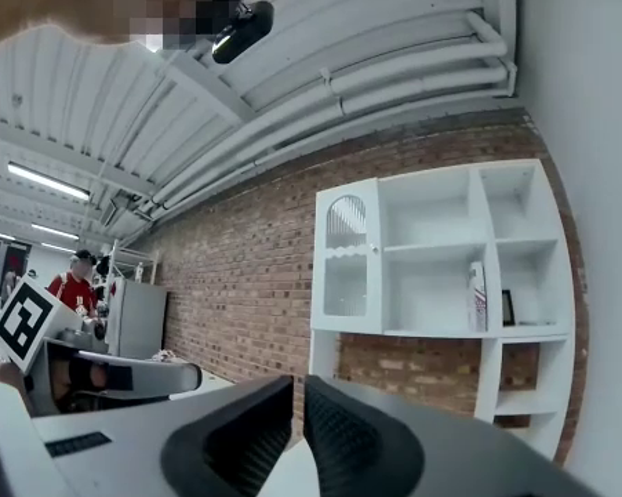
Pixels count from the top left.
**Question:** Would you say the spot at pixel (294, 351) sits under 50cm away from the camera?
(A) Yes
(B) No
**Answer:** (B)

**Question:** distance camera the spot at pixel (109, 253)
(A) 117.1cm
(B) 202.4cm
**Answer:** (B)

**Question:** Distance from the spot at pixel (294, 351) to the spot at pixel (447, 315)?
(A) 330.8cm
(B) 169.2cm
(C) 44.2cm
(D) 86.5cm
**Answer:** (D)

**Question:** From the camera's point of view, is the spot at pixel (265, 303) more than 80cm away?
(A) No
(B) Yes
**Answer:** (B)

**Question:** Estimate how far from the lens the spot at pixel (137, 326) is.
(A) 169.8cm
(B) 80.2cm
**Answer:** (A)

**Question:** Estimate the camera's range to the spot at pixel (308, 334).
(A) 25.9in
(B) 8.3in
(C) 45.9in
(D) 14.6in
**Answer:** (C)

